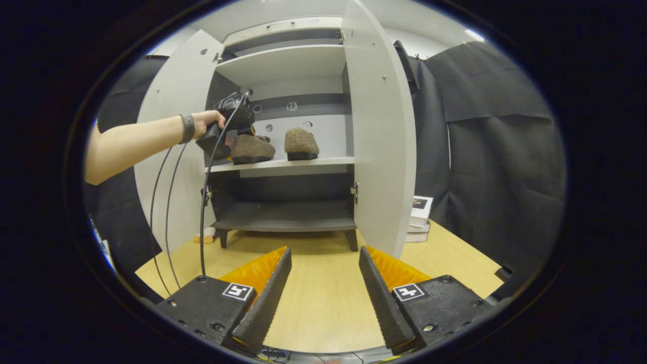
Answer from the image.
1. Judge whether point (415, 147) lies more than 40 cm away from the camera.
No.
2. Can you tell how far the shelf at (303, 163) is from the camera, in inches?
Close to 15.3 in.
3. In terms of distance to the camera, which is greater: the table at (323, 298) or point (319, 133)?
Point (319, 133) is the farther one.
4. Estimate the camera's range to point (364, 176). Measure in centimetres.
32.8 cm from the camera.
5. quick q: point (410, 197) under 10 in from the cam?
Yes.
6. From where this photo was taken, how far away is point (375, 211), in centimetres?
Around 26.8 cm.
